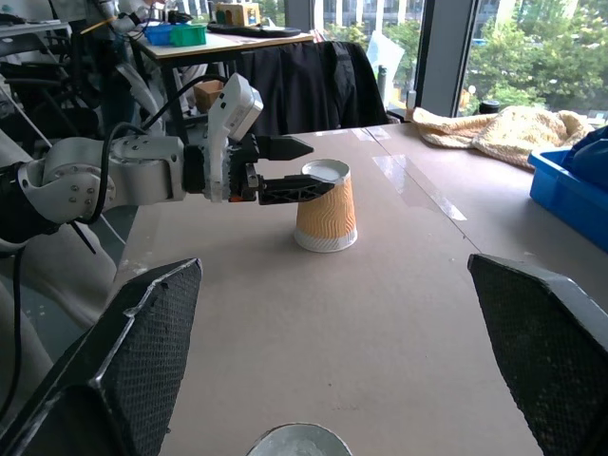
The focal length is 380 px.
**Need depth of the surface at x=375, y=107 from the camera. Answer in mm. Answer in a sentence.**
Seen from the camera, the surface at x=375, y=107 lies at a depth of 1067 millimeters.

**Tell me the distance between the camera and the surface at x=344, y=136. Answer in mm. Answer in a sentence.**
From the viewpoint of this photo, the surface at x=344, y=136 is 661 millimeters away.

**What depth does the camera see the surface at x=109, y=323 at, in mm? Answer in a sentence.**
The surface at x=109, y=323 lies at roughly 65 millimeters from the camera.

**Straight-line distance, the surface at x=326, y=224 to the surface at x=229, y=393, in mm? Answer in a sentence.**
Measured point to point, the surface at x=326, y=224 and the surface at x=229, y=393 are 182 millimeters apart.

**Check whether the surface at x=229, y=393 lies at a greater depth than the surface at x=326, y=224.**
No

**Please report the distance between the lens and the surface at x=346, y=281. Answer in mm. Answer in a sentence.**
Along the camera's viewing axis, the surface at x=346, y=281 is 368 millimeters out.

**Between the surface at x=109, y=323 and the surface at x=375, y=107, what's the distance, in mm? Answer in a sentence.**
Between the surface at x=109, y=323 and the surface at x=375, y=107, the distance is 1095 millimeters.

